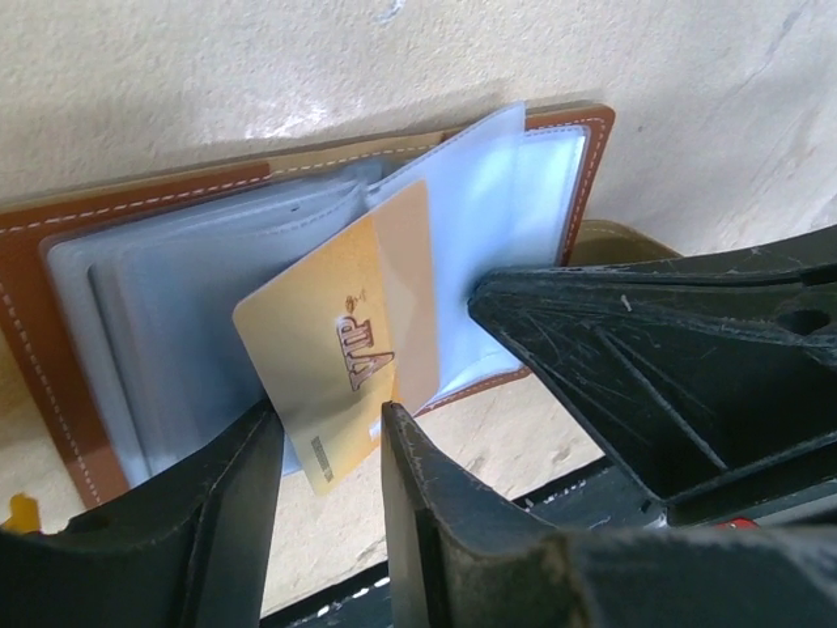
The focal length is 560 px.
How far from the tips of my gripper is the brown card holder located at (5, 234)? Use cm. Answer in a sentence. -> The brown card holder located at (5, 234) lies roughly 8.3 centimetres from the fingertips.
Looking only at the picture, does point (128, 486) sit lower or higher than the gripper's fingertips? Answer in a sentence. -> In the picture, point (128, 486) appears lower than the gripper's fingertips.
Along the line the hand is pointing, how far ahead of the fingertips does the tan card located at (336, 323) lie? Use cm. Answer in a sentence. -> The axial distance from the jaws to the tan card located at (336, 323) is 1.0 centimetres.
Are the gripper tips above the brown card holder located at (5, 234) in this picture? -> No.
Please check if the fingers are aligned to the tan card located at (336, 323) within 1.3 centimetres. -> No.
